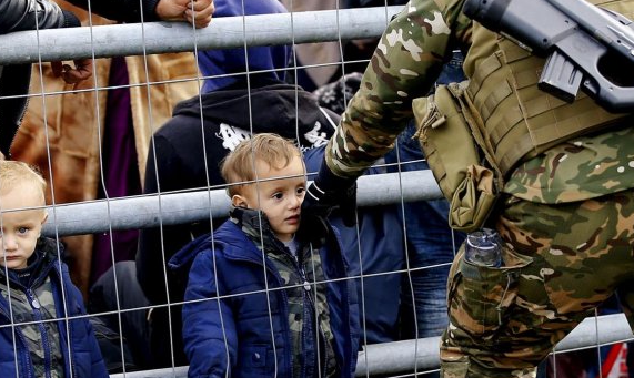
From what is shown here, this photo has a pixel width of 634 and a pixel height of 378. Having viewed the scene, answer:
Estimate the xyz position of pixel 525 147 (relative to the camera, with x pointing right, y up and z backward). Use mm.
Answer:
(492, 97, -3546)

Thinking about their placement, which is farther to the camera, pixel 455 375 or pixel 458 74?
pixel 458 74

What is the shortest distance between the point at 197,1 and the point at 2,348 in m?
1.05

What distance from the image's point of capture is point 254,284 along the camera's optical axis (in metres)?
4.13

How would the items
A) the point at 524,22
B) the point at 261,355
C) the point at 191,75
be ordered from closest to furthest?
1. the point at 524,22
2. the point at 261,355
3. the point at 191,75

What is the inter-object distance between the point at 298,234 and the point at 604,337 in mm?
1080

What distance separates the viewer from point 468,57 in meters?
3.63

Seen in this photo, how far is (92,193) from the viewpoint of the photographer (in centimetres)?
546

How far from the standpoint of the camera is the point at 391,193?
4.36m

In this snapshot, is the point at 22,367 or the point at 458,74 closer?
the point at 22,367

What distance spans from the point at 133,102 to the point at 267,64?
42.0 inches

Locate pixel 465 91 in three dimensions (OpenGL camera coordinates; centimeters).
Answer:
(37, 24, -368)

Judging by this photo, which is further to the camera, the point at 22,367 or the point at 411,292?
the point at 411,292

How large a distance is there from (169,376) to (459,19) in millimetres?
1325

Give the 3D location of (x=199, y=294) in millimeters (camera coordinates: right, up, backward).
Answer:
(-320, -286, -4086)

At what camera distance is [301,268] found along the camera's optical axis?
4.19 meters

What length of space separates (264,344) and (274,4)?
107cm

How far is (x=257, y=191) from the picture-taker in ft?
13.6

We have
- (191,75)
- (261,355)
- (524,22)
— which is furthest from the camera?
(191,75)

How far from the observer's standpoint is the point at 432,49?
3.58m

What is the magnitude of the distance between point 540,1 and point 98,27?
1.25 m

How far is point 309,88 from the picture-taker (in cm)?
636

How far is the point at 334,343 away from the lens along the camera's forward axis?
4.21 metres
